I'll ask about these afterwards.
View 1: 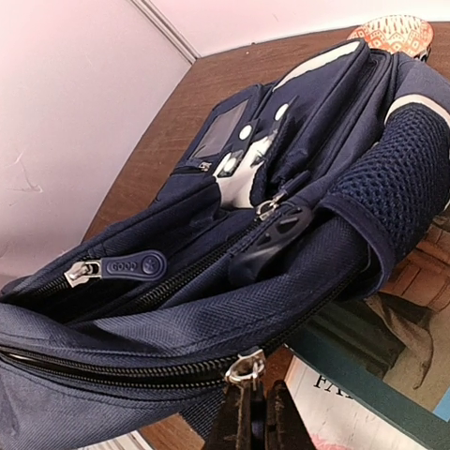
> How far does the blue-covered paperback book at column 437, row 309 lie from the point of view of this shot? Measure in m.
It's about 0.167 m away.
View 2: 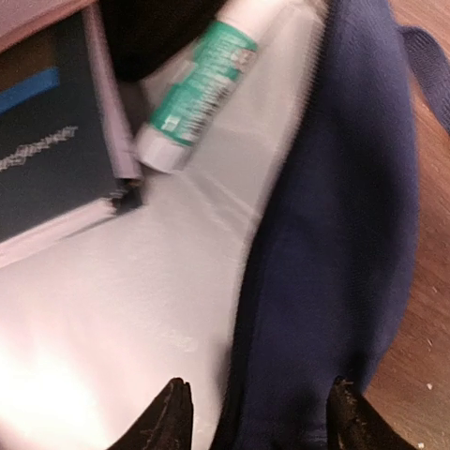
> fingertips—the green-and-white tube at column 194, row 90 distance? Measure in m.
0.114 m away.
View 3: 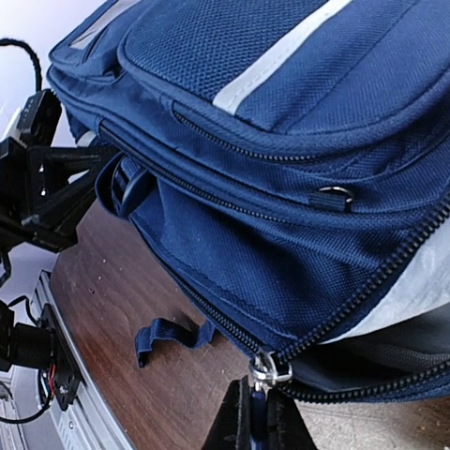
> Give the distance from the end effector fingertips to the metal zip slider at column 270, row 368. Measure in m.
0.020 m.
